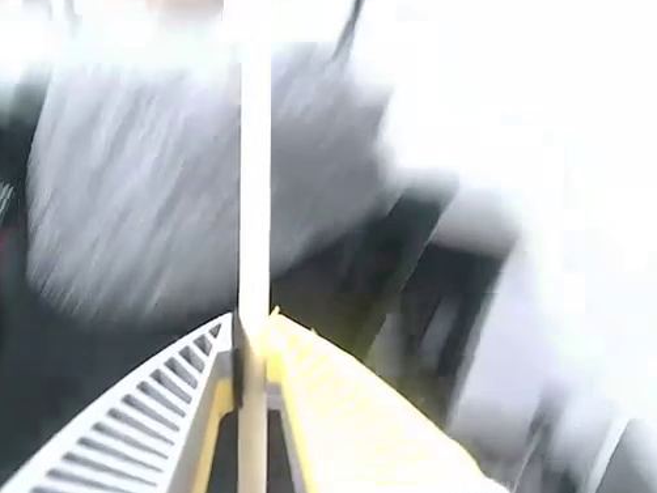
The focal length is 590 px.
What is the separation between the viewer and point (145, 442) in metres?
0.086

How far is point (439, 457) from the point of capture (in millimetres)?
88

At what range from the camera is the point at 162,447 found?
0.086 metres

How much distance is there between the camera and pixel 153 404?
94 mm

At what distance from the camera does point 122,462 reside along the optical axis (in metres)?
0.083

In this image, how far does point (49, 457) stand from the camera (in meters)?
0.081

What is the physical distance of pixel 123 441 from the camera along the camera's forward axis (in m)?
0.086
